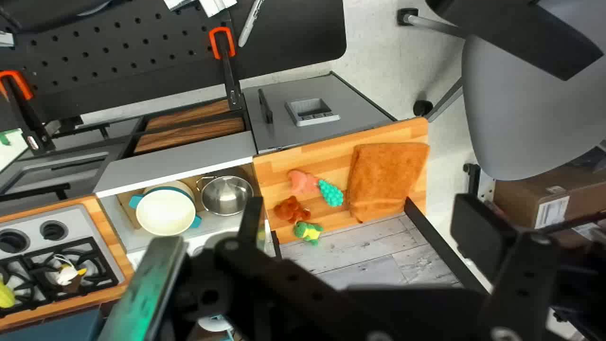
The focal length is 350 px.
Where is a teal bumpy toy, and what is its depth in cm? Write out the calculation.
Pixel: (331, 193)
Edge pixels: (318, 181), (341, 204)
Apparent span = sqrt((341 - 318)**2 + (204 - 181)**2) = 33 px
Real span ~ 7.1 cm
Distance = focal length * real span / apparent span = 350 * 7.1 / 33 = 75.3 cm
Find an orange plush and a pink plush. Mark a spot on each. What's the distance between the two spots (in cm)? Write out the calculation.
Orange plush: at (289, 210), depth ~ 77.7 cm
Pink plush: at (304, 181), depth ~ 74.3 cm
Offset in the image plane ~ 7.2 cm
Depth offset = 77.7 - 74.3 = 3.4 cm
Distance = sqrt(offset in the image plane**2 + depth offset**2) = sqrt(7.2**2 + 3.4**2) = 8.0 cm
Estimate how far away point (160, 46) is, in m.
0.44
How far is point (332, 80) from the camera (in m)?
1.15
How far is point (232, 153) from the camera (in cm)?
78.2
